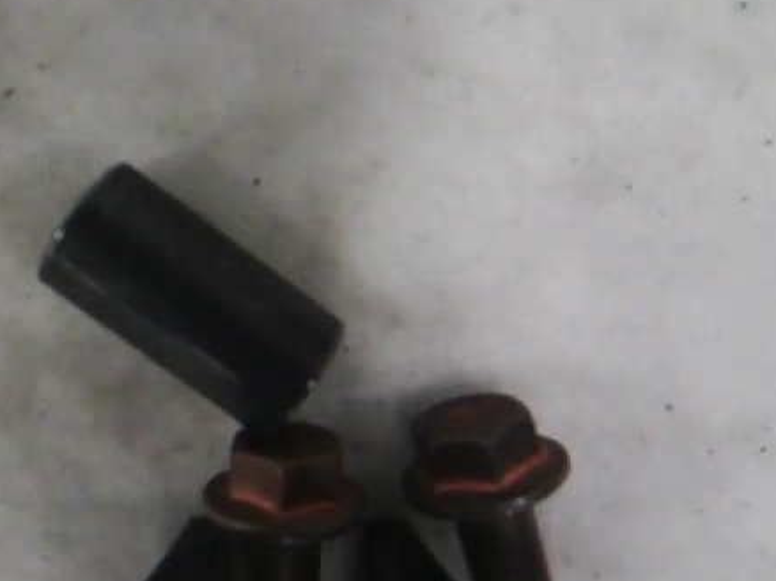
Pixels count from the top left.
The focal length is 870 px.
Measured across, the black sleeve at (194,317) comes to 1.7 cm.
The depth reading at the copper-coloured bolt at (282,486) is 10.4 cm.
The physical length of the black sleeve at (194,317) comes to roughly 3.4 cm.
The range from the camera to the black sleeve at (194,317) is 10.1 cm.
